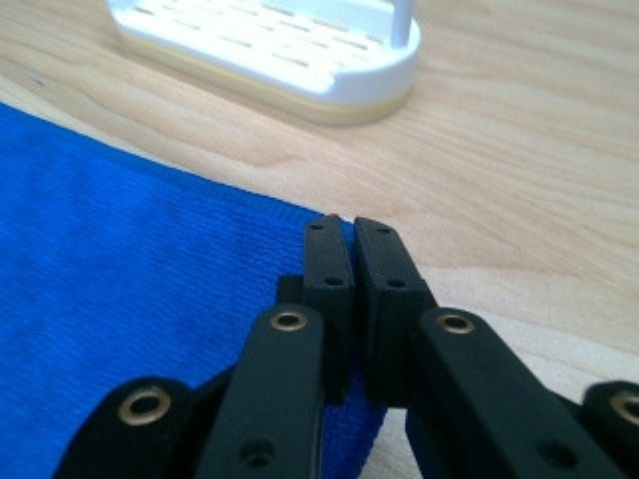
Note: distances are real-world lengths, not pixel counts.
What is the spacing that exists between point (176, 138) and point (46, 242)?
0.067 metres

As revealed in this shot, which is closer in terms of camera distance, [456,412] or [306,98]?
[456,412]

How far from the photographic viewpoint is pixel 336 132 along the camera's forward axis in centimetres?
18.7

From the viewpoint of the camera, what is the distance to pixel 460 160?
0.177 m

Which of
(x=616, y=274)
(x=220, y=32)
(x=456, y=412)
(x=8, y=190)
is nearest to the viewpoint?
(x=456, y=412)

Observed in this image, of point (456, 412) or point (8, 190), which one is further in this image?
point (8, 190)

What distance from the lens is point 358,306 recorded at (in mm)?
91

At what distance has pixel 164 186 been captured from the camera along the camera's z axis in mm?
160

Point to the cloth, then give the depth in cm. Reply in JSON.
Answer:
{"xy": [38, 248], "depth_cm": 14.4}

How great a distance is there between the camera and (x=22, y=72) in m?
0.214

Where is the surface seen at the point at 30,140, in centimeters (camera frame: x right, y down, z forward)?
(-12.2, -4.2, 17.9)

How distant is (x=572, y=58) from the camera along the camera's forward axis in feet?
0.725

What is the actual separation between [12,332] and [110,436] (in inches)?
3.43

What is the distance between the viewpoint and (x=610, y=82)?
20.9 cm

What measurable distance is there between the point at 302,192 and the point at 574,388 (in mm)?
107

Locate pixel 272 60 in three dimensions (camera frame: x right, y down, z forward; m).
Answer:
(-0.021, -0.078, 0.190)

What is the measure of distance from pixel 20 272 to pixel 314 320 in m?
0.114

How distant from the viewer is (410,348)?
0.247 ft
